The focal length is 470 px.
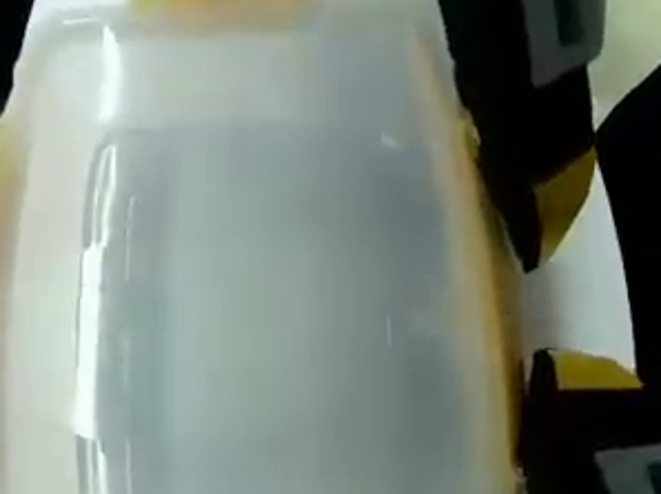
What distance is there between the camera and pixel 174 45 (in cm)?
21.3

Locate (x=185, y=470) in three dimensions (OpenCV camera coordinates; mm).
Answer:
(-51, 91, 164)

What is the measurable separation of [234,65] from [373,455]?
0.191 metres

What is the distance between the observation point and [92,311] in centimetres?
17.2

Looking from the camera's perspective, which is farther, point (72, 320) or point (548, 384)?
point (72, 320)

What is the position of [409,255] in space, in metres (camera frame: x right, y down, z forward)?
(0.035, 0.005, 0.204)

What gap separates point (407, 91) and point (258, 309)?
5.12 inches

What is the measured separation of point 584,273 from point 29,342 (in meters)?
0.258

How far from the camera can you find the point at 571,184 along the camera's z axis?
0.378 feet

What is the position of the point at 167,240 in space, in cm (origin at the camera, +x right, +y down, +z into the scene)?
(-6.7, -0.2, 18.6)

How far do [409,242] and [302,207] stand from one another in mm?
50

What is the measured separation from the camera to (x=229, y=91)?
0.691 feet

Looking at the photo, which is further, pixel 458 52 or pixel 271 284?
pixel 271 284

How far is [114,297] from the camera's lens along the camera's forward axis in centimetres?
17.6

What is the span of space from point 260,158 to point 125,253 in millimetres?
73

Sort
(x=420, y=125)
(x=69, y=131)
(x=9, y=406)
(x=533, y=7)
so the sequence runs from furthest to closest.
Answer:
1. (x=420, y=125)
2. (x=69, y=131)
3. (x=9, y=406)
4. (x=533, y=7)

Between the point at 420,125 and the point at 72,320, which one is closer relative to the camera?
the point at 72,320

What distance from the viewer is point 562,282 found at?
0.213 meters

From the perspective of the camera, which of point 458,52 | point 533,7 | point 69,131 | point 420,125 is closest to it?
point 533,7

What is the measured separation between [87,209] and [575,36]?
190mm

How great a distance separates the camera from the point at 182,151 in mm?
198

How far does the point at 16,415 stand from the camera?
15.4 cm

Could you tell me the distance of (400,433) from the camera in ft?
0.598
